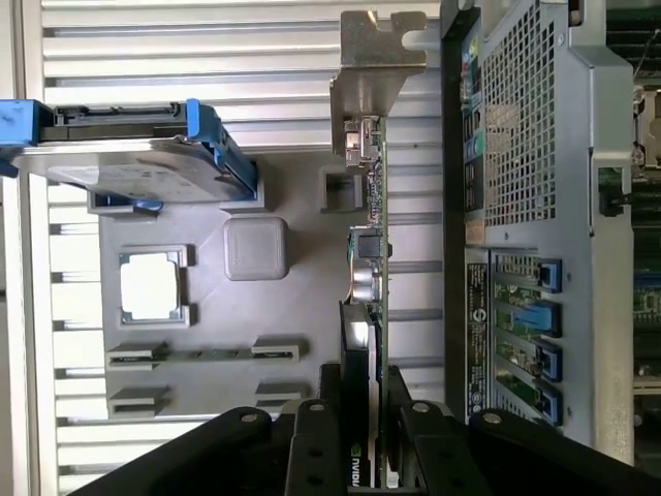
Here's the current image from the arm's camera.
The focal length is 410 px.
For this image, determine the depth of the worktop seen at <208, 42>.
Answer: 32.8 centimetres
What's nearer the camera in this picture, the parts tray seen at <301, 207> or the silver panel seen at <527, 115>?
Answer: the silver panel
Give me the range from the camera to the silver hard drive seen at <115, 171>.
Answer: 21.2 centimetres
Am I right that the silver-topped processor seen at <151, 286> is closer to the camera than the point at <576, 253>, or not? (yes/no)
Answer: no
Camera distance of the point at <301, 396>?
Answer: 30.3 centimetres
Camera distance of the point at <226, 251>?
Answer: 18.7 centimetres
